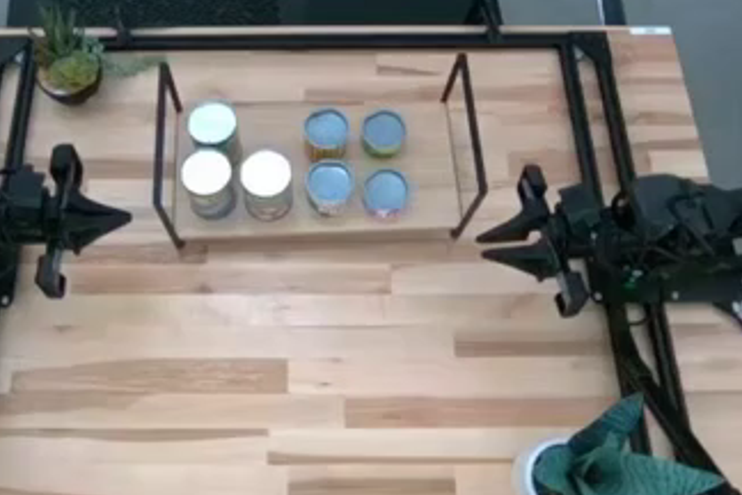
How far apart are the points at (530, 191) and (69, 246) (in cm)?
56.1
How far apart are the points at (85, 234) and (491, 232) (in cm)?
48.6
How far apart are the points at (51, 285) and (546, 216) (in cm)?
57.6
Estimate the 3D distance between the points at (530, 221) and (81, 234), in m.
0.54
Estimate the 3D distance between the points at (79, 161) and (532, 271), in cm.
57.3
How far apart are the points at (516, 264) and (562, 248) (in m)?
0.06
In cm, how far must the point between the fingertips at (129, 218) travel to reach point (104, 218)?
3.0
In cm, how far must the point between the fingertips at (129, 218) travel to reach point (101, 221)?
3.3
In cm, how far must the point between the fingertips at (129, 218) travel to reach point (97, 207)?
4.0
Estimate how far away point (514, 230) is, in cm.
87.7
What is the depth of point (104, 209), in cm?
87.7
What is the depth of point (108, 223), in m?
0.87
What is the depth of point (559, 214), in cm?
85.4
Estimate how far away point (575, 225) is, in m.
0.80
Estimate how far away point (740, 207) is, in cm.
85.9
